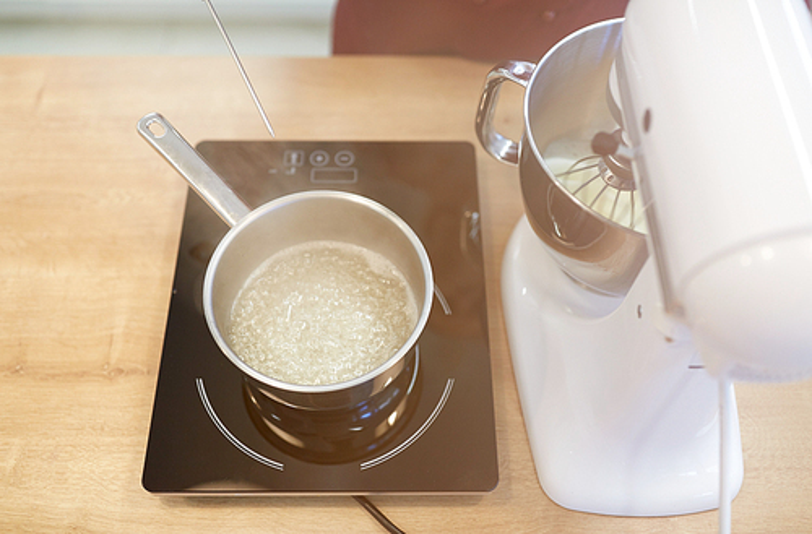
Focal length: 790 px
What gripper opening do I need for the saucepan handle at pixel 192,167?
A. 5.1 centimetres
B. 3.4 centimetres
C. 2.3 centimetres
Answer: C. 2.3 centimetres
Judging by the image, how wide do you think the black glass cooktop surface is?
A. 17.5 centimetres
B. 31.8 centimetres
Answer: B. 31.8 centimetres
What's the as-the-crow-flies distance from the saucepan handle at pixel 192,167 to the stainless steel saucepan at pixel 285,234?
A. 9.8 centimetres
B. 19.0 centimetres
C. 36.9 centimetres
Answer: A. 9.8 centimetres
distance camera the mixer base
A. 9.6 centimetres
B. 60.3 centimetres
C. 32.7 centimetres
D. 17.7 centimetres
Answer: B. 60.3 centimetres
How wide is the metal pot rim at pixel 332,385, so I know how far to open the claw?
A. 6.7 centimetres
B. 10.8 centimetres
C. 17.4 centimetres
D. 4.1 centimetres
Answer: C. 17.4 centimetres
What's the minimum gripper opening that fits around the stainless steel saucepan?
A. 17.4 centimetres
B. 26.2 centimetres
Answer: A. 17.4 centimetres
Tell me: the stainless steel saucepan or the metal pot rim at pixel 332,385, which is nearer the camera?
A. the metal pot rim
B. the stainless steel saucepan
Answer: A. the metal pot rim
